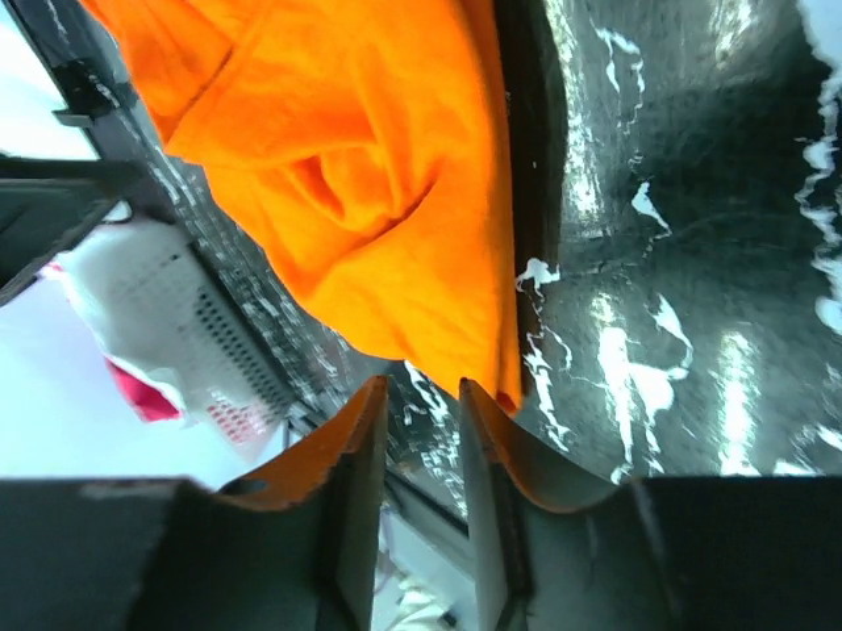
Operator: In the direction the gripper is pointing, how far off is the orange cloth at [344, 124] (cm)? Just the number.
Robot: 6.9
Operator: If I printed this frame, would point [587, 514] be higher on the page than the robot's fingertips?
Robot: no
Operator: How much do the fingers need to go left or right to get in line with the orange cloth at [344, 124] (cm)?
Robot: left: 2.4
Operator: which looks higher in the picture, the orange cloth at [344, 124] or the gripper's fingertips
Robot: the orange cloth at [344, 124]
